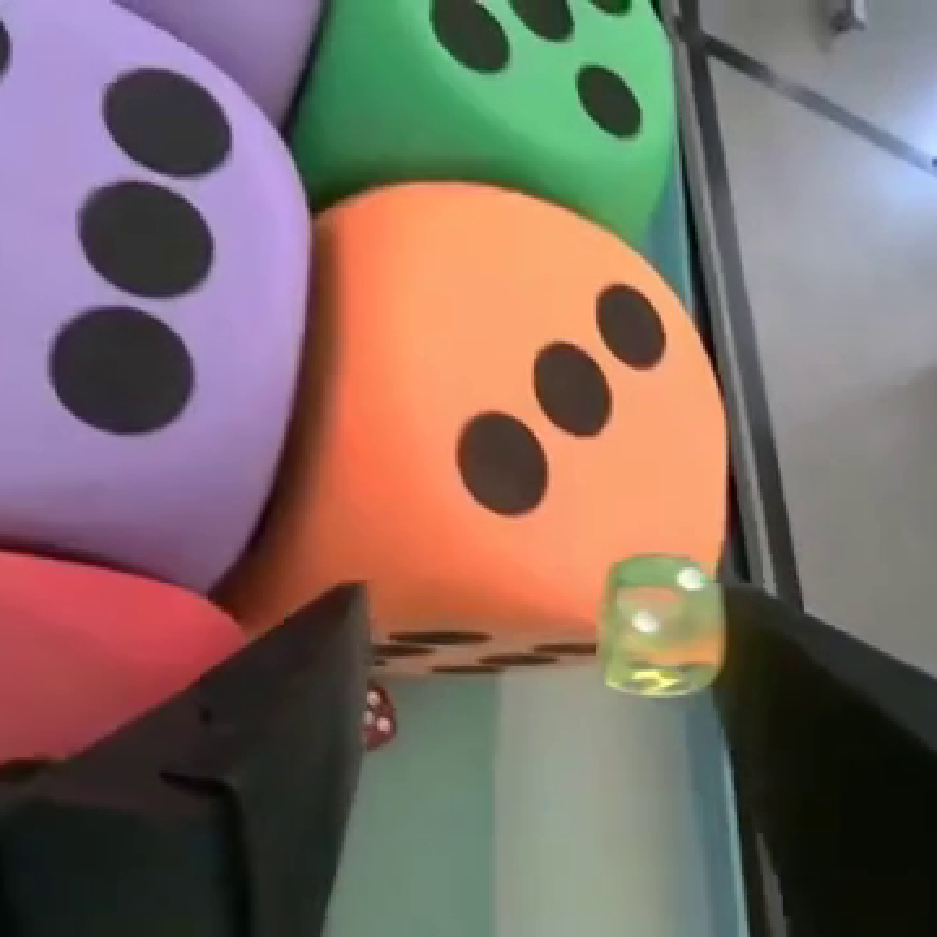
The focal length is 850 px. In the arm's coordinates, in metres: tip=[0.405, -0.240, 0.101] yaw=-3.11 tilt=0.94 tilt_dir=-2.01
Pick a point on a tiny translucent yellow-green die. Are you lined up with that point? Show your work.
Tiny translucent yellow-green die: pixel (665, 633)
Going straight down, the gripper lands at: (539, 619)
Offset right in the picture ~ 0.006 m
Offset up in the picture ~ -0.005 m
Picture right, in the arm's axes = (cos(yaw), sin(yaw)) = (cos(-3.11), sin(-3.11)) = (-1.000, -0.032)
Picture up, in the arm's axes = (-sin(yaw), cos(yaw)) = (0.032, -1.000)
Move = offset right * picture right + offset up * picture up = 0.006 * (-1.000, -0.032) + (-0.005) * (0.032, -1.000) = (-0.006, 0.005) m
Target = tip + move = (0.405, -0.240) + (-0.006, 0.005) = (0.399, -0.235) m
Length of the move = sqrt((-0.006)**2 + 0.005**2) = 0.008 m
Lined up (within 0.02 m)? 0.008 < 0.02, so yes
